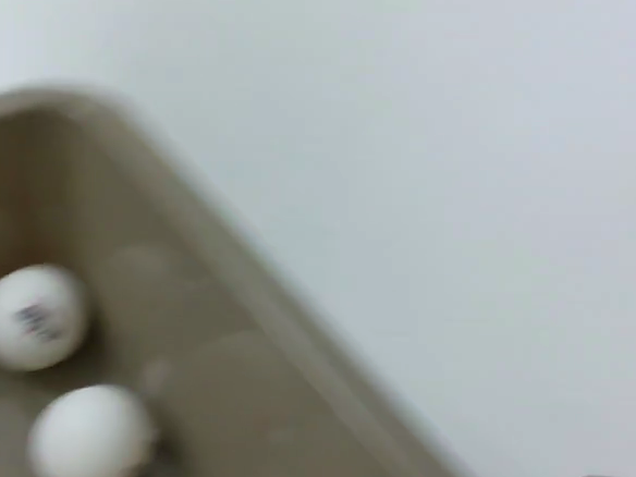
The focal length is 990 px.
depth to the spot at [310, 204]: 31.2 cm
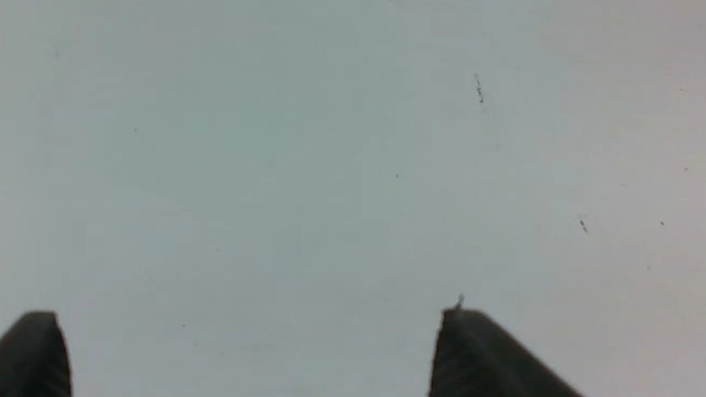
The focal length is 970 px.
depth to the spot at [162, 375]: 27.5 cm
